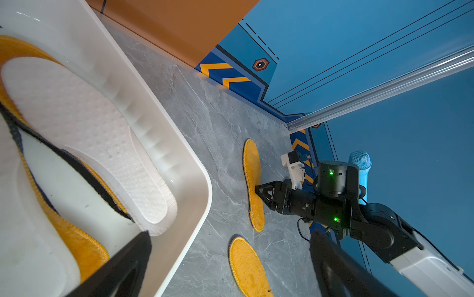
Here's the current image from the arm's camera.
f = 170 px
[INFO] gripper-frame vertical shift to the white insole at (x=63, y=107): 0.04 m up.
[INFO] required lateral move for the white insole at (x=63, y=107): Left.
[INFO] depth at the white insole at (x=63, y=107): 0.19 m.
